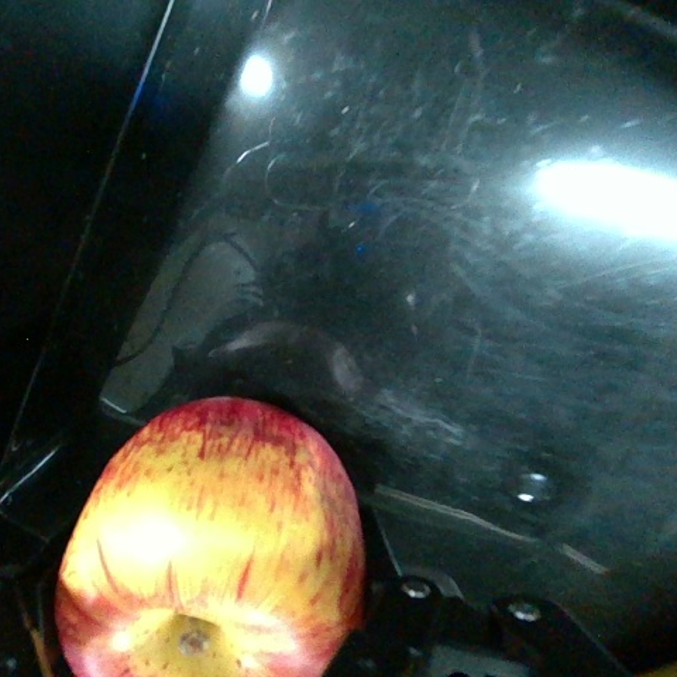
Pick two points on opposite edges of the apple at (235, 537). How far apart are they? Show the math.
Actual size ≈ 6.5 cm
Edge pixels: (71, 537), (363, 537)
Size in pixels = 363 − 71 = 292 px
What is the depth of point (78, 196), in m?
0.147
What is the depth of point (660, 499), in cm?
14.8
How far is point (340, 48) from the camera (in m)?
0.134
